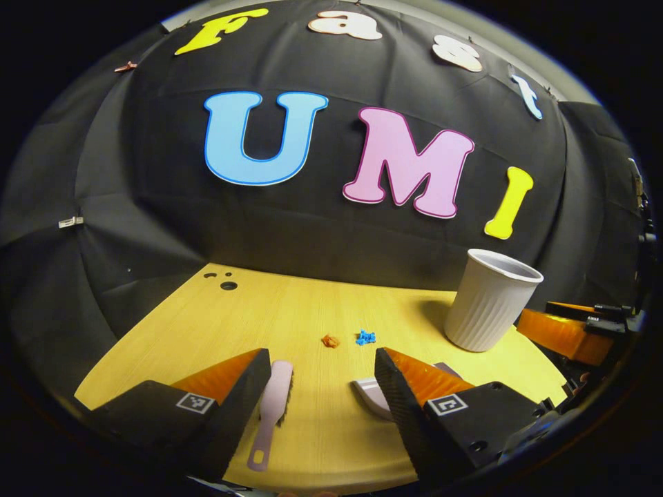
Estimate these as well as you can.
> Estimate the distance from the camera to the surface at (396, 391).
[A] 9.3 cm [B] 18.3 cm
A
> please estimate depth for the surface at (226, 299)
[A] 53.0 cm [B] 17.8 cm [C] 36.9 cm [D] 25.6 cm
A
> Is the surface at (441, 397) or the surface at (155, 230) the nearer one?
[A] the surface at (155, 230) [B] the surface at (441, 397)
B
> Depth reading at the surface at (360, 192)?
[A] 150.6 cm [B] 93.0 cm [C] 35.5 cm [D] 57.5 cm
D
